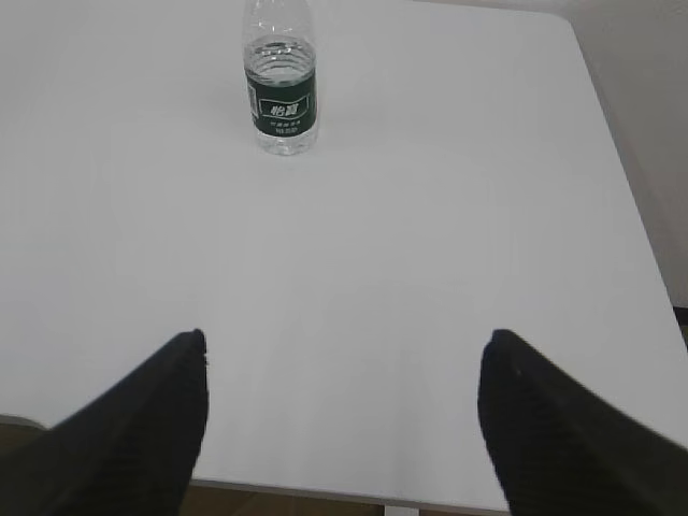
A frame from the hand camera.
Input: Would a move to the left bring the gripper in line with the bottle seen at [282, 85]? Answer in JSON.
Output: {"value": true}
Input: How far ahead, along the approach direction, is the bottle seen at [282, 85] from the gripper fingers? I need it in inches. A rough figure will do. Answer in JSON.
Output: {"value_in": 13}
